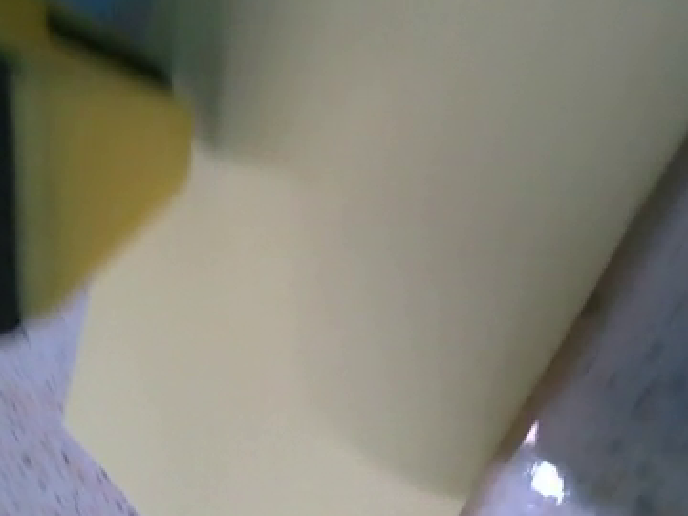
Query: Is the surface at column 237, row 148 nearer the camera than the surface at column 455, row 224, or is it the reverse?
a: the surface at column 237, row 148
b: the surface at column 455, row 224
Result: b: the surface at column 455, row 224
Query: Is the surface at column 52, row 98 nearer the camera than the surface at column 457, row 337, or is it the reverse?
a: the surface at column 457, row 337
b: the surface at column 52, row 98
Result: b: the surface at column 52, row 98
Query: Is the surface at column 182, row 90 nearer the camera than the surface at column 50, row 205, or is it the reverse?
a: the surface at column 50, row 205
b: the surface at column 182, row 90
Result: a: the surface at column 50, row 205
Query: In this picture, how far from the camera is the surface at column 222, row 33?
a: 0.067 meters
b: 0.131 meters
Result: b: 0.131 meters
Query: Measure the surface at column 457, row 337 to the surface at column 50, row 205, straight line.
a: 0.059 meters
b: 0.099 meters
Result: a: 0.059 meters
